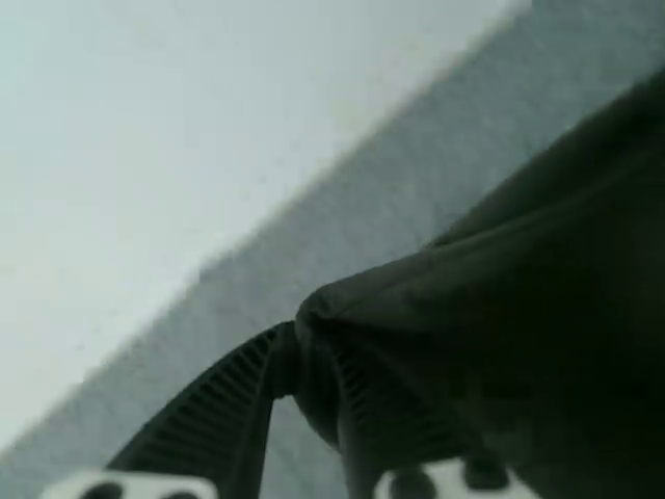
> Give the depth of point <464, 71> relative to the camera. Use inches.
12.6
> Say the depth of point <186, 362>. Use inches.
14.4
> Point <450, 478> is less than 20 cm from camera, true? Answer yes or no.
Yes
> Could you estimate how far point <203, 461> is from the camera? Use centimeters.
8.1
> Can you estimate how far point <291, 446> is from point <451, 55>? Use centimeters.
28.1
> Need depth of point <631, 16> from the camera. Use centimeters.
26.8
